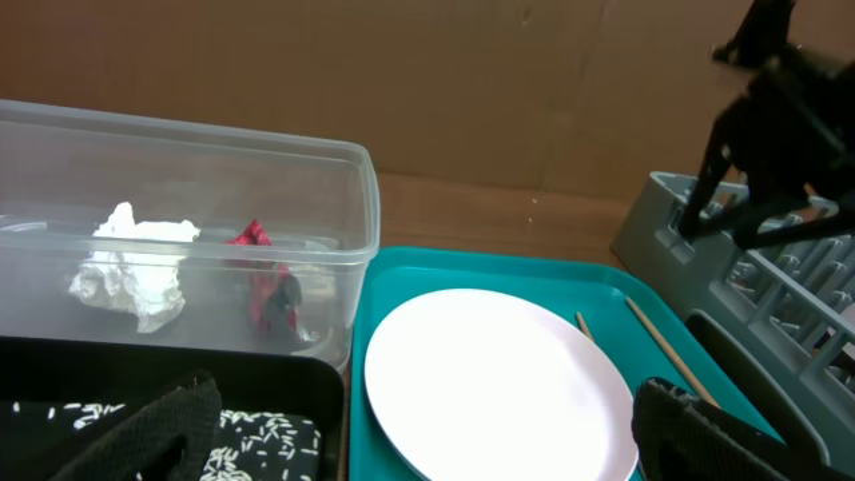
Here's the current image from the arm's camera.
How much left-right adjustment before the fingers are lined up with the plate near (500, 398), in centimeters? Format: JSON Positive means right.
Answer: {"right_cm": 4.9}
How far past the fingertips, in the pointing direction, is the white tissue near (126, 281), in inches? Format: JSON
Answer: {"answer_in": 5.2}
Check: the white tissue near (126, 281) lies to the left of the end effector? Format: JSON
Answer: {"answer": true}
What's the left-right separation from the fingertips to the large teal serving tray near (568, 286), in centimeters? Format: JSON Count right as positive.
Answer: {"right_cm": 14.3}
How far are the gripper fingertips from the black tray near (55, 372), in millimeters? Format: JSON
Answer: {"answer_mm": 252}
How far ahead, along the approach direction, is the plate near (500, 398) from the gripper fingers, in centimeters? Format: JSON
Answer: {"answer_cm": 14.9}
